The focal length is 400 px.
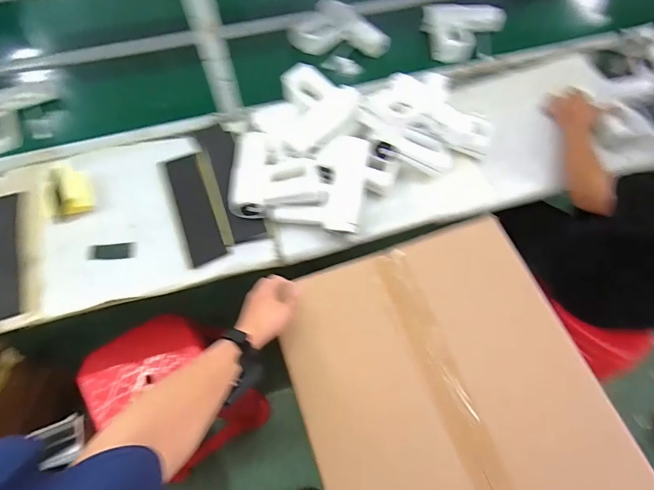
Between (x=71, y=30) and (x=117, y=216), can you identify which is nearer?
(x=117, y=216)

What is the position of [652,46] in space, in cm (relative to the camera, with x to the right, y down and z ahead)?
(93.5, -57.3, 113.9)

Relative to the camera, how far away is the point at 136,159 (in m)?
0.93

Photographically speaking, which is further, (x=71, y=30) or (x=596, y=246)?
(x=71, y=30)

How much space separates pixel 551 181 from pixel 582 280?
0.45m

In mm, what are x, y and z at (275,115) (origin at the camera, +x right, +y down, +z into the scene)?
(-125, -315, 961)

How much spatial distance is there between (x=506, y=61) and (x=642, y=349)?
0.91 m

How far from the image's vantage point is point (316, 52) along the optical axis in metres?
1.20

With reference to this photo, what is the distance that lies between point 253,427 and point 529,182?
92.8 centimetres

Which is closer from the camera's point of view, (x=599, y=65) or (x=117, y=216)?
(x=117, y=216)

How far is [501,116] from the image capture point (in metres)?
1.09

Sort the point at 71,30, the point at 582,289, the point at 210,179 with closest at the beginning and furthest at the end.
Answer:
the point at 210,179 → the point at 582,289 → the point at 71,30

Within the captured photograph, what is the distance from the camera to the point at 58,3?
1.62 m

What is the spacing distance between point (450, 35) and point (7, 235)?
1.25m

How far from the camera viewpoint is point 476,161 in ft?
3.17

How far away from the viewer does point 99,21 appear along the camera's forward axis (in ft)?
5.72

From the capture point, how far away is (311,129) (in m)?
0.94

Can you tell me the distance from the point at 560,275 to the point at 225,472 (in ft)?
3.99

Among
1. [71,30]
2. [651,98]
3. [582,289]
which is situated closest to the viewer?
[651,98]

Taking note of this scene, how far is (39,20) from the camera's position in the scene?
63.86 inches

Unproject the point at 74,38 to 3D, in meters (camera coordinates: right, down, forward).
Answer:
(-1.110, -0.912, 1.745)

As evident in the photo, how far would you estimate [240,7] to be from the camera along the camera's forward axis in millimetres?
1487

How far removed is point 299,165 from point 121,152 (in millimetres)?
432
